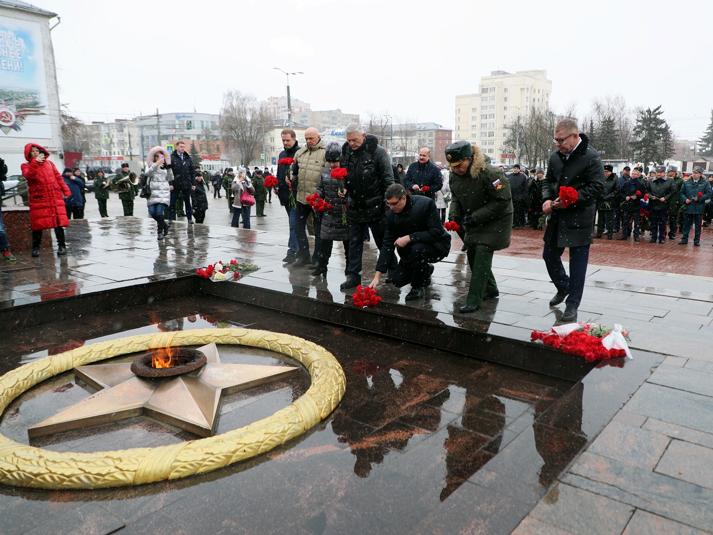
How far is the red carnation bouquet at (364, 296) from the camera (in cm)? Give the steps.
Endpoints: (352, 297), (381, 297)
Real size: about 30.3 cm
Size in the image = 381 - 352 = 29 px
Focal length: about 530 px
Depth = focal length * real size / size in the image = 530 * 30.3 / 29 = 553.8 cm
